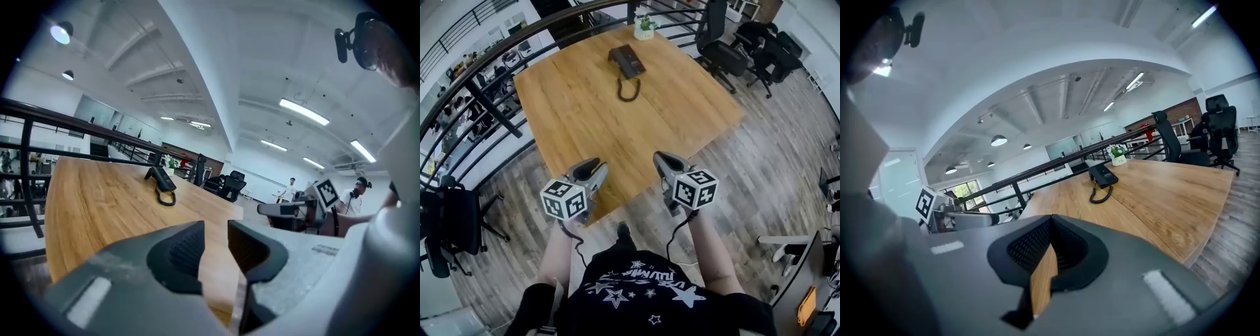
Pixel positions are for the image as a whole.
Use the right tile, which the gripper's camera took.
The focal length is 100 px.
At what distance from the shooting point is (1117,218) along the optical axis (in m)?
0.282

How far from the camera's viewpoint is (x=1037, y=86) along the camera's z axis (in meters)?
2.734

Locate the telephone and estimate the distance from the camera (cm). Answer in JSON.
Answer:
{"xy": [1104, 175], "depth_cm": 58.6}

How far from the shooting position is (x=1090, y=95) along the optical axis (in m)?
4.135

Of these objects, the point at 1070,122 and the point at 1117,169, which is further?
the point at 1070,122

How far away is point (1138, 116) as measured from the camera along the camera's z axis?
3715 mm

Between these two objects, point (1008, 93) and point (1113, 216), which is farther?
point (1008, 93)

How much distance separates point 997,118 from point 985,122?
54.1 cm

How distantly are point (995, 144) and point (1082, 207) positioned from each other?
3.372 m

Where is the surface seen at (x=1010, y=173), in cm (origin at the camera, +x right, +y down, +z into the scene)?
(-265.2, 40.7, 611.3)

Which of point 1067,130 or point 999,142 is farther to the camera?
point 1067,130

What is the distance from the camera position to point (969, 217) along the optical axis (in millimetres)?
141

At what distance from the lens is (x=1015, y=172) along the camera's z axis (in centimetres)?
610.9

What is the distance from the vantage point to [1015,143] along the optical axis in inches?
237.17

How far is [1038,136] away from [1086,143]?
3.126 metres

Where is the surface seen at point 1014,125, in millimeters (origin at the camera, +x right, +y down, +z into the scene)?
(-1950, -2147, 4807)

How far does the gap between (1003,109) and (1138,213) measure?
468.7 centimetres

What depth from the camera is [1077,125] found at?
6037 millimetres
